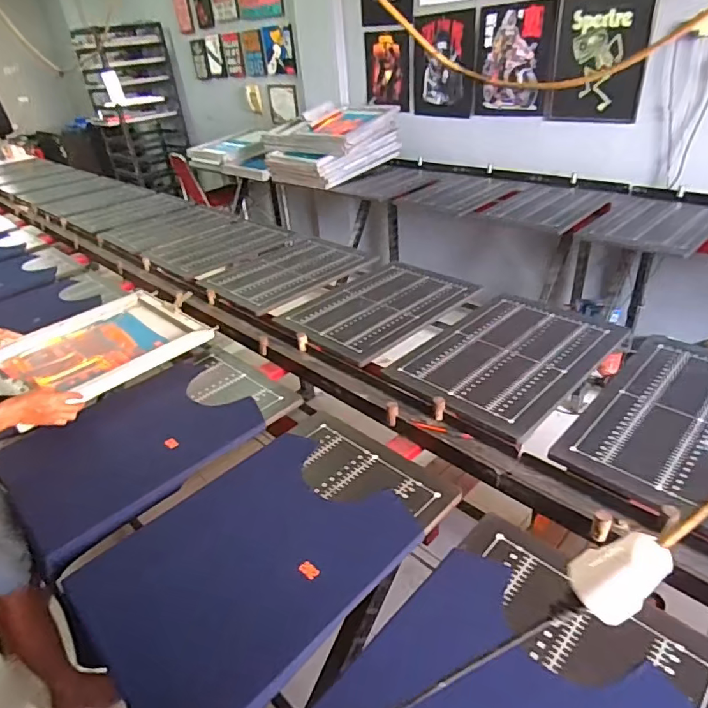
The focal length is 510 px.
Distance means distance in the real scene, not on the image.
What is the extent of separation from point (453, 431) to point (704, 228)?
1.700m

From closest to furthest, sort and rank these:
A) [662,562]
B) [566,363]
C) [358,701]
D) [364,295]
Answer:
1. [662,562]
2. [358,701]
3. [566,363]
4. [364,295]

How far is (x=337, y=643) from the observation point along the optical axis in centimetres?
108.0

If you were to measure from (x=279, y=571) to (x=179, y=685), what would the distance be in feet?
0.759

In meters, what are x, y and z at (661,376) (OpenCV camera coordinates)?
(0.765, 0.055, 1.258)

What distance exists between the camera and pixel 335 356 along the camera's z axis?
1.435 m

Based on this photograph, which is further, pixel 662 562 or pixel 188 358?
pixel 188 358

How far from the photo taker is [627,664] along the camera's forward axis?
2.265 feet

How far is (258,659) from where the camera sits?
84.8 cm

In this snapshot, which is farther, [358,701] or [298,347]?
[298,347]

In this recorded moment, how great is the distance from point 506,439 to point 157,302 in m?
1.289

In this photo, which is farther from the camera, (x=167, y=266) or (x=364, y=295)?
(x=167, y=266)

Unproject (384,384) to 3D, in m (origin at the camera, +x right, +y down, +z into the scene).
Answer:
(0.076, 0.077, 1.264)

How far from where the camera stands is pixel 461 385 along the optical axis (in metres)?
1.279

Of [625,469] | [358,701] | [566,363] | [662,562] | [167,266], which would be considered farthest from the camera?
[167,266]

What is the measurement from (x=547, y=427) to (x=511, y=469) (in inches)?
8.99

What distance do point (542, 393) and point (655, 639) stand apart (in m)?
0.607

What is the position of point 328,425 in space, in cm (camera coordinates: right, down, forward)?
(-5.8, 16.7, 117.3)

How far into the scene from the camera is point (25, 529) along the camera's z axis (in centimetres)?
128.2

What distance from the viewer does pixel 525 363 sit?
1.349 metres

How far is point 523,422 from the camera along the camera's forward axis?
1155mm

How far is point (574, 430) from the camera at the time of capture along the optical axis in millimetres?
1106

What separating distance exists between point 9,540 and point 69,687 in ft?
1.983
